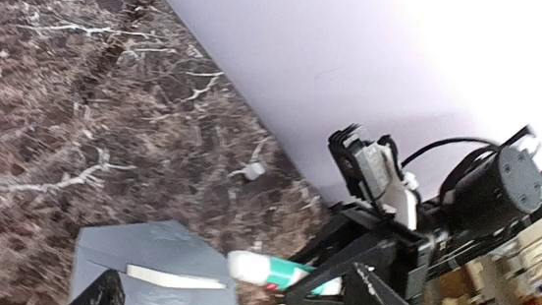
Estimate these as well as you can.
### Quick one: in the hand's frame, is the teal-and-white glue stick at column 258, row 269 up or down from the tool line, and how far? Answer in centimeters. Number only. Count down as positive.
9.5

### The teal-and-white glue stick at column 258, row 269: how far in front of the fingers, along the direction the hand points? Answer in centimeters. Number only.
8.3

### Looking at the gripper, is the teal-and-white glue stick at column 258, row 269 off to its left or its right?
right

